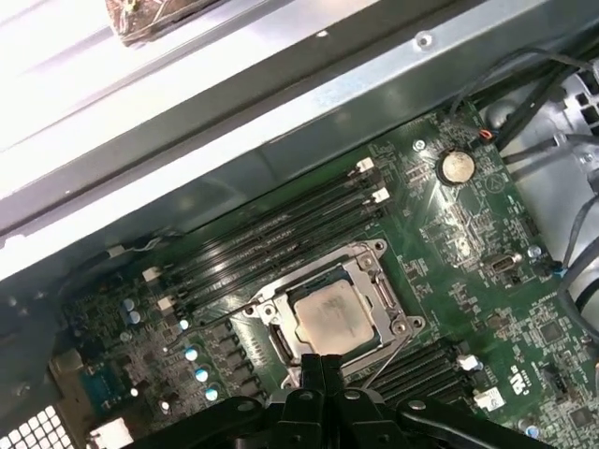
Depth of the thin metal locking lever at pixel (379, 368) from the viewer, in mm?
About 239 mm from the camera.
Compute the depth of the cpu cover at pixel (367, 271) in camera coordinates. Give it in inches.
Close to 9.2 in.
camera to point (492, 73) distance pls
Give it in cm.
Close to 22.0 cm.
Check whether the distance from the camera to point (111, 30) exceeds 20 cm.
yes
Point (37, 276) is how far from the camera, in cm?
It's 16.8 cm away.
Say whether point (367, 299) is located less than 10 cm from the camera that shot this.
no
